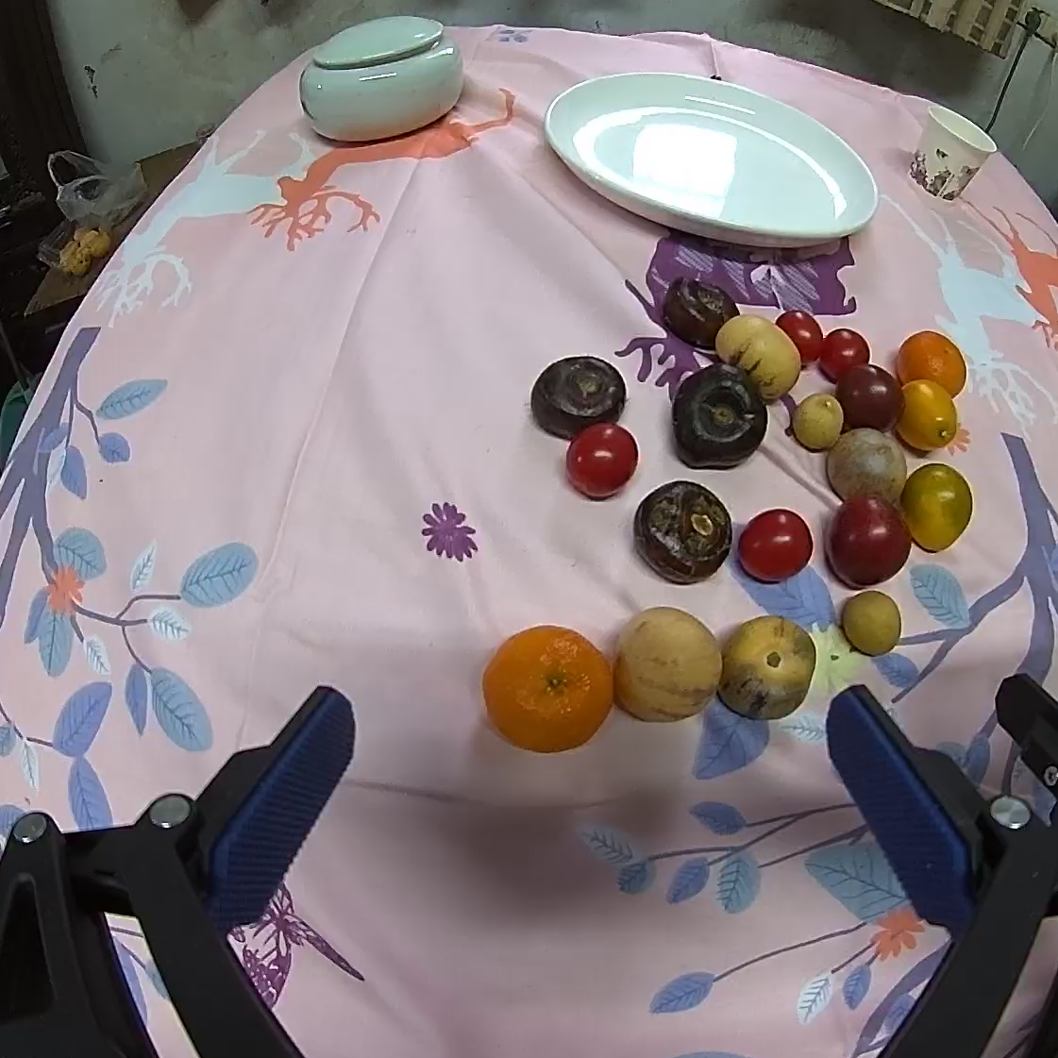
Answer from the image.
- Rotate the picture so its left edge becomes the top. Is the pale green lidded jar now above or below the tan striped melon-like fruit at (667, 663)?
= above
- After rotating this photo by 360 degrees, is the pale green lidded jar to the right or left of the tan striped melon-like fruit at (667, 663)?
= left
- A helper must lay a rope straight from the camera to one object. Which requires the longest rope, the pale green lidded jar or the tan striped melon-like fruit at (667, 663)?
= the pale green lidded jar
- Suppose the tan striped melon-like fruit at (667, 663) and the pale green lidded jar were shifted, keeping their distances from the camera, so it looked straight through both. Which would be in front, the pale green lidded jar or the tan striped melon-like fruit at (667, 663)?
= the tan striped melon-like fruit
